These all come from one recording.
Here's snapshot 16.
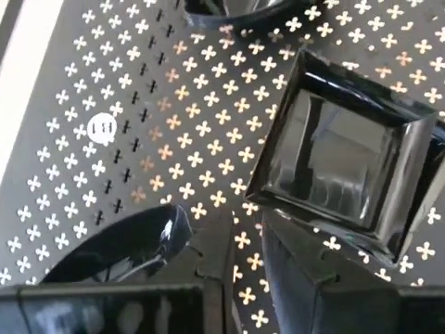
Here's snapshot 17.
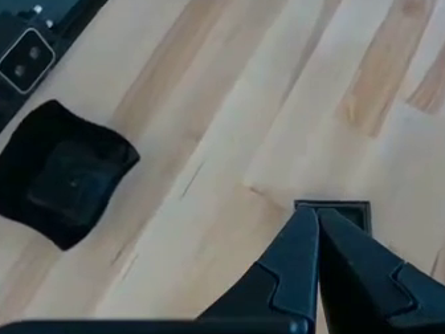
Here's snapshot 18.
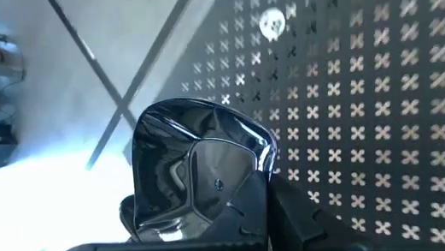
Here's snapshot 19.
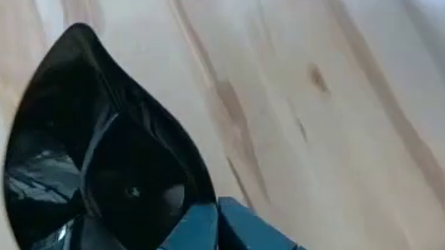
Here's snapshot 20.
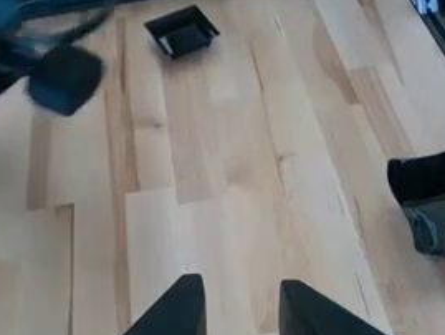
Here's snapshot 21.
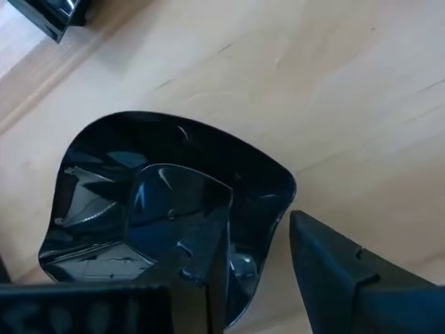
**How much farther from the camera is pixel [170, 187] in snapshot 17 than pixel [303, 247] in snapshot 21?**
269 mm.

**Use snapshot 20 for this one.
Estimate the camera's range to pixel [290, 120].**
490 mm.

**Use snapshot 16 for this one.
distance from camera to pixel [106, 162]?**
153 mm.

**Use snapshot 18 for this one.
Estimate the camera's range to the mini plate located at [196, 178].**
134 mm.

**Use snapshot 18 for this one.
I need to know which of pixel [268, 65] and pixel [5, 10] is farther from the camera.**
Pixel [5, 10].

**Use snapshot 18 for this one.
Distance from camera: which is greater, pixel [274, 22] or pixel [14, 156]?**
Pixel [14, 156].

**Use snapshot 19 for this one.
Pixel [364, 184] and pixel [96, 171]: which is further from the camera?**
Pixel [364, 184].

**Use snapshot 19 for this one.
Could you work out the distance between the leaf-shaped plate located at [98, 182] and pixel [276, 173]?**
151 mm.

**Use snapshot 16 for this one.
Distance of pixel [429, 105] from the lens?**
141 mm.

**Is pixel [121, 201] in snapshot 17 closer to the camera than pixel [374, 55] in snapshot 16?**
Nope.

